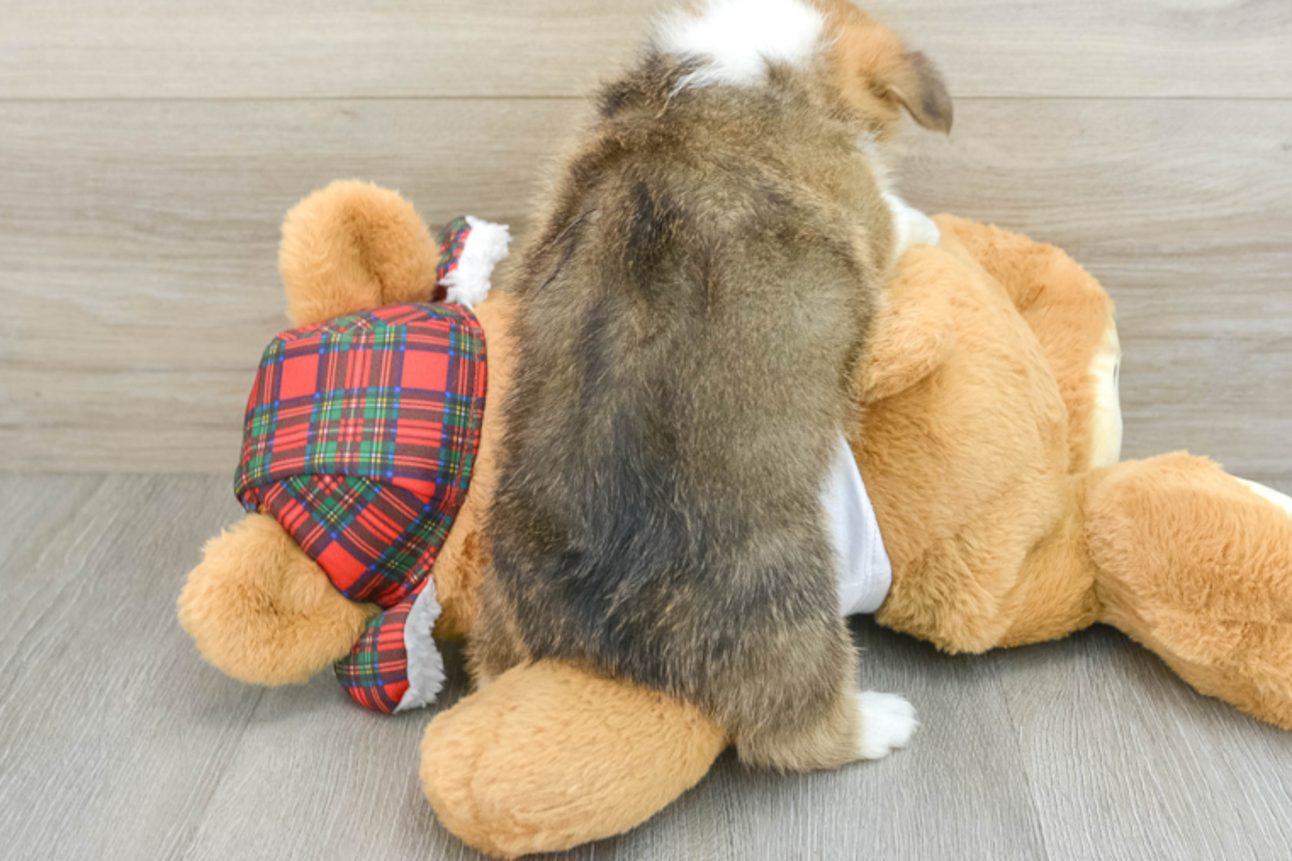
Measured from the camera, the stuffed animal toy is 0.582 meters away.
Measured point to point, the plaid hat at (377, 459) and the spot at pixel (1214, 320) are 0.406 meters apart.
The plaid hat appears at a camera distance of 0.579 meters.
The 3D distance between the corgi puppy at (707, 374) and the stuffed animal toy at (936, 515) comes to 0.122 meters.
